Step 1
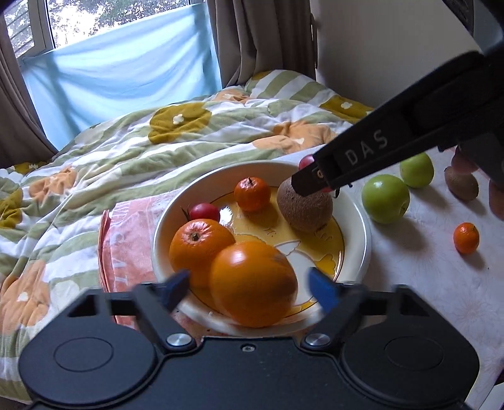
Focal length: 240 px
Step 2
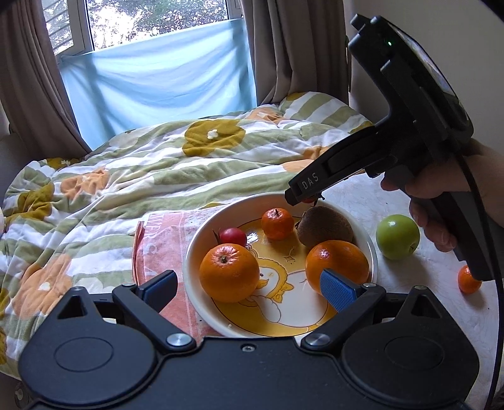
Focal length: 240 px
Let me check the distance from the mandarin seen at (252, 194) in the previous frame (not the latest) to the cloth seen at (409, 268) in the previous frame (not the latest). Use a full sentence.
The direct distance between the mandarin seen at (252, 194) in the previous frame (not the latest) and the cloth seen at (409, 268) in the previous frame (not the latest) works out to 180 mm.

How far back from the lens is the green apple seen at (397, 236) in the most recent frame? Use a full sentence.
Along the camera's viewing axis, the green apple seen at (397, 236) in the most recent frame is 218 mm out.

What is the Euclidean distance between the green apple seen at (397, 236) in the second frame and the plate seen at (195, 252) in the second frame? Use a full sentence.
Measured in 3D, the distance from the green apple seen at (397, 236) in the second frame to the plate seen at (195, 252) in the second frame is 221 mm.

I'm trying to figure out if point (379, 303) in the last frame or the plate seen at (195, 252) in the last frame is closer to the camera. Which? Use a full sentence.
From the camera's viewpoint, the closer of point (379, 303) in the last frame and the plate seen at (195, 252) in the last frame is point (379, 303) in the last frame.

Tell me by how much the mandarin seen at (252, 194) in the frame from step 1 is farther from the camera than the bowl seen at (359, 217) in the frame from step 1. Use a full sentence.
The depth gap between the bowl seen at (359, 217) in the frame from step 1 and the farther mandarin seen at (252, 194) in the frame from step 1 is 38 mm.

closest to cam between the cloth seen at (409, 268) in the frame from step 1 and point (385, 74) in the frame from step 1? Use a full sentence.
Between the cloth seen at (409, 268) in the frame from step 1 and point (385, 74) in the frame from step 1, the one more in the foreground is the cloth seen at (409, 268) in the frame from step 1.

